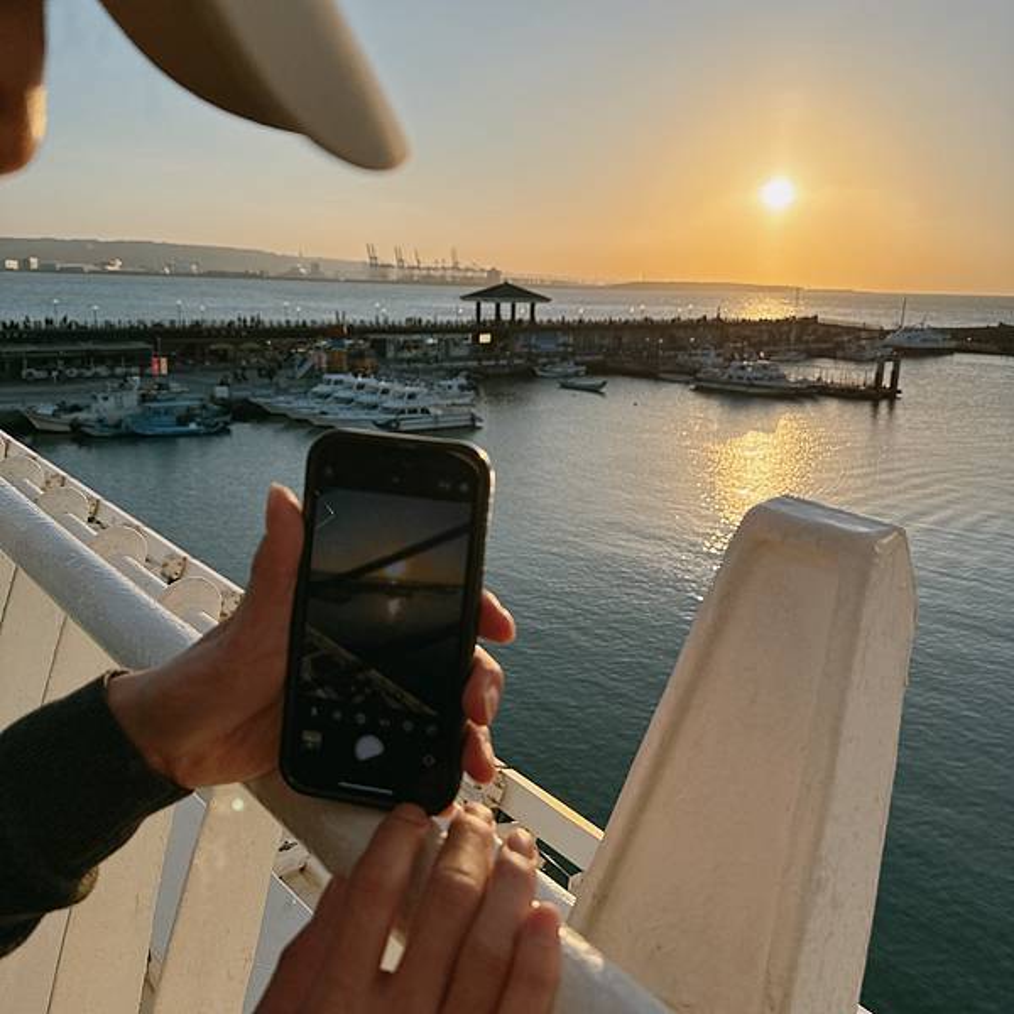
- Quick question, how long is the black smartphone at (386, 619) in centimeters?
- 14.8 centimetres
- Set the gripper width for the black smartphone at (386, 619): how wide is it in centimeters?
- 7.4 centimetres
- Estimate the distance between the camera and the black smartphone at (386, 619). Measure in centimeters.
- 58.3 centimetres
